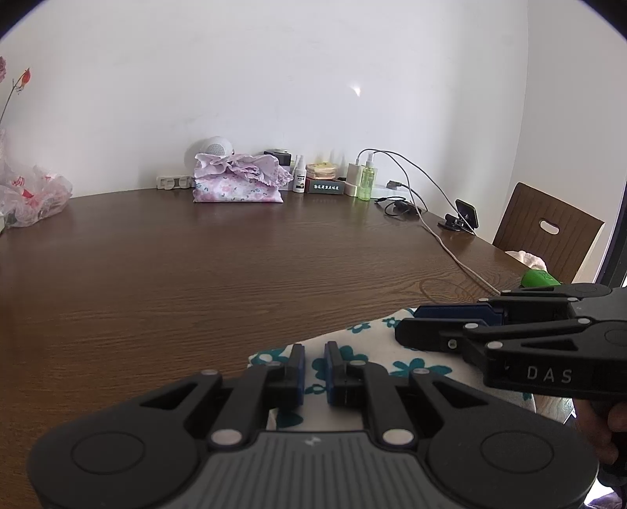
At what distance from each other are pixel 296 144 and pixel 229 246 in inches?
20.01

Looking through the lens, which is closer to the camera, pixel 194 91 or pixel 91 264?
pixel 91 264

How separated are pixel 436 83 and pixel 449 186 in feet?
1.35

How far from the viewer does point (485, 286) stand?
37.2cm

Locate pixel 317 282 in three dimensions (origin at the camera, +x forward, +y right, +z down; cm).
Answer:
(31.5, 0.4, 0.0)

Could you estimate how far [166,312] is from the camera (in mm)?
233

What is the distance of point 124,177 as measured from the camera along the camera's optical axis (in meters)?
0.61

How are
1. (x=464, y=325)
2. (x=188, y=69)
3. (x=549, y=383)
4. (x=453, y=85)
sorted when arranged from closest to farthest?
(x=549, y=383) → (x=464, y=325) → (x=188, y=69) → (x=453, y=85)

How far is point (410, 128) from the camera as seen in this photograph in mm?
833

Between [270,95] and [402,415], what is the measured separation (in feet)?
2.62

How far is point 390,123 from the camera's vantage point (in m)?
0.80

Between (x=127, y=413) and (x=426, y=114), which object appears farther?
(x=426, y=114)

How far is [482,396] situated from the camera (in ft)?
0.23

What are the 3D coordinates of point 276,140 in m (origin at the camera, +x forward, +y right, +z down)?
(0.723, -0.102, -0.386)

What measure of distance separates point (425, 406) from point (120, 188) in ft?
2.70

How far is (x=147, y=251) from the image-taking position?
32.9 cm

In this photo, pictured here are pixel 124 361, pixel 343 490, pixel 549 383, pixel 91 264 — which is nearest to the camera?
pixel 343 490

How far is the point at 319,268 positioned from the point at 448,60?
986 mm

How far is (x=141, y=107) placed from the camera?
1.772 feet

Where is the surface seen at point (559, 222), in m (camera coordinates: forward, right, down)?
(0.713, 0.833, -0.203)

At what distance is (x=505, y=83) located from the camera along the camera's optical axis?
0.84 metres

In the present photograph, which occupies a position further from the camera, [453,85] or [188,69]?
[453,85]

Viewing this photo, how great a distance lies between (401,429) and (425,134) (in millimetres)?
1037
